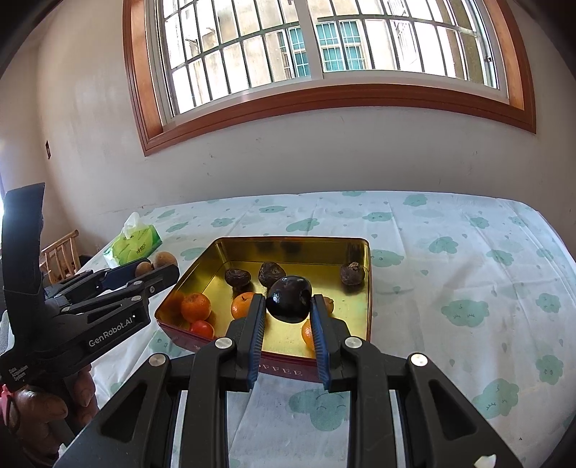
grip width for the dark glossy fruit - 25mm.
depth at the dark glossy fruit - 116mm.
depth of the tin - 178mm.
